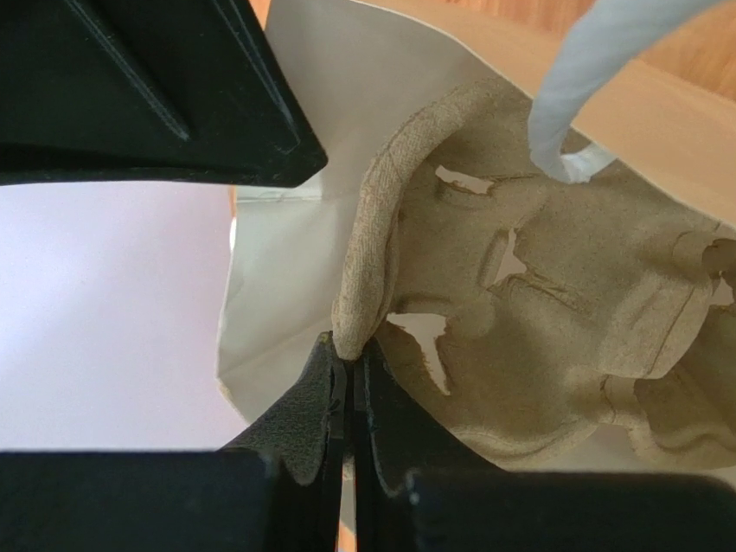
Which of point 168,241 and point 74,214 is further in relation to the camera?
point 168,241

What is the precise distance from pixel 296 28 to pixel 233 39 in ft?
0.08

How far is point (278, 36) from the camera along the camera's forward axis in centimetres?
12.7

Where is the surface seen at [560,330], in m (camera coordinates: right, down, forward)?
(0.054, 0.015, 0.158)

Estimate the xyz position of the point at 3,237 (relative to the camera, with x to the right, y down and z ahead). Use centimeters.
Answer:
(-36.7, -3.9, 55.4)

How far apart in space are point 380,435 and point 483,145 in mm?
75

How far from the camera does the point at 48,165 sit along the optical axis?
10.3 cm

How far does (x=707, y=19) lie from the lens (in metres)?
0.31

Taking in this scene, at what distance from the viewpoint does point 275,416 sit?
0.292 feet

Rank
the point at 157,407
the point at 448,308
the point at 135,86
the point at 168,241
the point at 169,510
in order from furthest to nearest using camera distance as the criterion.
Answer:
the point at 157,407 > the point at 168,241 > the point at 448,308 > the point at 135,86 > the point at 169,510

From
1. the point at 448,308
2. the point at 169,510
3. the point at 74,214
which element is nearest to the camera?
the point at 169,510

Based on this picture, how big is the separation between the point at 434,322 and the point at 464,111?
0.07 meters

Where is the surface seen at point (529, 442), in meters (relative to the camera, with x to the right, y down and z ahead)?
(0.043, 0.044, 0.149)

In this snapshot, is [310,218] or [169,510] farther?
[310,218]

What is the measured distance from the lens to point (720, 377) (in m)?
0.17

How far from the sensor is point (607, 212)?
147mm

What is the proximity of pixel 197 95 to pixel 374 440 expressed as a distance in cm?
7.7

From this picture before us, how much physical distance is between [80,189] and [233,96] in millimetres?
553

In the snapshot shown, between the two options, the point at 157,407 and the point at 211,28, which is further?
the point at 157,407

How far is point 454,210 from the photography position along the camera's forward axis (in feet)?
0.48

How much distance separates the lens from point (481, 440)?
146 millimetres

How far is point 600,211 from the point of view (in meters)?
0.15

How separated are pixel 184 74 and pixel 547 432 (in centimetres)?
12.4
